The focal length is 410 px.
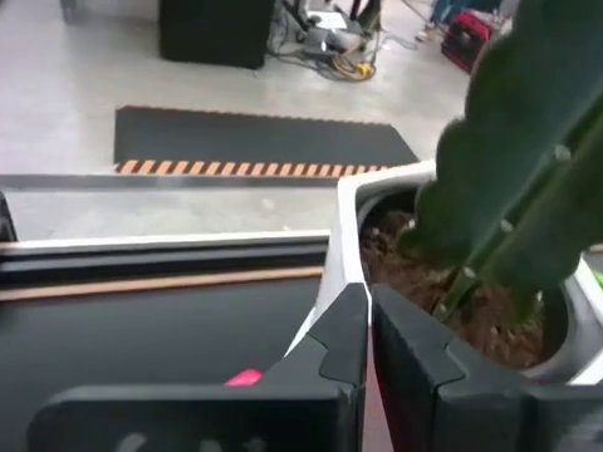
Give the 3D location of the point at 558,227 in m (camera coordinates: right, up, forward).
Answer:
(0.085, -0.001, 0.128)

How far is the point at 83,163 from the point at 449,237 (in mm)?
1702

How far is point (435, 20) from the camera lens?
3691 mm

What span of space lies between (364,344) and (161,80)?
2354 millimetres

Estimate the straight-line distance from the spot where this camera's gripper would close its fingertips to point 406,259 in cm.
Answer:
7.8

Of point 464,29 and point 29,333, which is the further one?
point 464,29

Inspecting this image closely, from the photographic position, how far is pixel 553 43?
0.328ft

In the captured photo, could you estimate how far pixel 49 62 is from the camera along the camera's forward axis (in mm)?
2067

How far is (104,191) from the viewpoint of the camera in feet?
4.956

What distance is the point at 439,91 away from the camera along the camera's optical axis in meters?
2.927

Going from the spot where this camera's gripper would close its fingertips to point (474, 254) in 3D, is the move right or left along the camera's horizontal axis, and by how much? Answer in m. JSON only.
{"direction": "right", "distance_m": 0.047}

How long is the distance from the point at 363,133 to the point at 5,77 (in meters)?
1.690

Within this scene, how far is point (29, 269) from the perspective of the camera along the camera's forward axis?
26.7cm

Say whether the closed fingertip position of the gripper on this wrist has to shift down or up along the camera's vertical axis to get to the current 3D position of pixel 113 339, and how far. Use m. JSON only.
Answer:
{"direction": "down", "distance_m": 0.051}

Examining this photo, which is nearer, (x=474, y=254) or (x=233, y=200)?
(x=474, y=254)

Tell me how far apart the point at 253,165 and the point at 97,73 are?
98.0cm

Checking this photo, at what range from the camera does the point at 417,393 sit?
66mm

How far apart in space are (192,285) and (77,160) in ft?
5.065

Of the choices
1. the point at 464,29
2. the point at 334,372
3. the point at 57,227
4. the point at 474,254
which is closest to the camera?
the point at 334,372

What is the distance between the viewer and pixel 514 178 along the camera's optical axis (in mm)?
127

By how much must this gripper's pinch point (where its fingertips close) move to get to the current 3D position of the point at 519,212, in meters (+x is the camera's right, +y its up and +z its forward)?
(0.054, 0.024, 0.022)

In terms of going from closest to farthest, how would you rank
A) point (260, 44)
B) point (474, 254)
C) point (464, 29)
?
point (474, 254) < point (260, 44) < point (464, 29)

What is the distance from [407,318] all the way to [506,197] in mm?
76

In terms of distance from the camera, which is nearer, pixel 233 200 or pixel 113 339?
pixel 113 339

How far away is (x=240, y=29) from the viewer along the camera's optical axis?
2.317 metres

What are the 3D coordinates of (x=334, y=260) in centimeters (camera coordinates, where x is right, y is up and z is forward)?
(1.4, -1.5, 17.1)

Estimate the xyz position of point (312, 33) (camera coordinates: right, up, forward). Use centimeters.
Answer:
(7.8, 133.7, 282.5)
